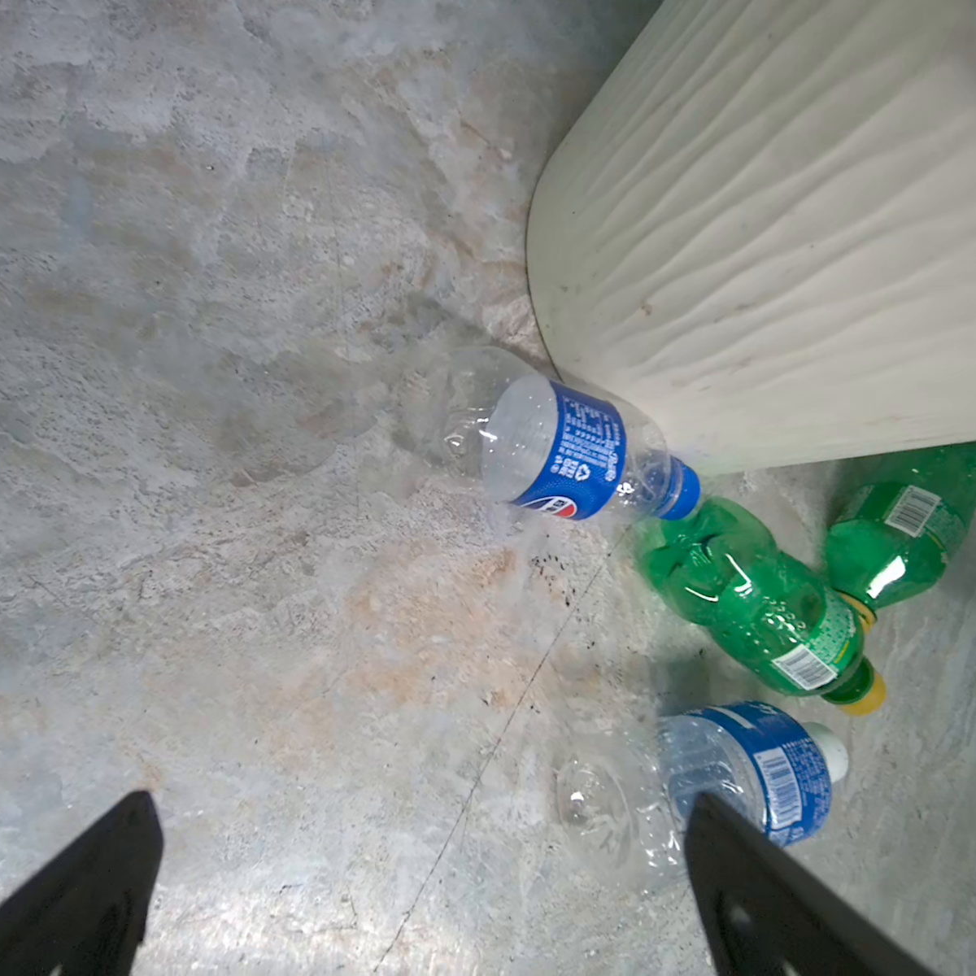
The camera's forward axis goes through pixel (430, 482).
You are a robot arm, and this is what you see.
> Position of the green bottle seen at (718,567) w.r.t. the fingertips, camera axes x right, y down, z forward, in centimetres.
(14.7, -2.1, 17.6)
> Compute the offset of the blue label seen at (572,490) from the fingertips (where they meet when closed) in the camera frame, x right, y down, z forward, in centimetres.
(6.8, -5.6, 14.8)
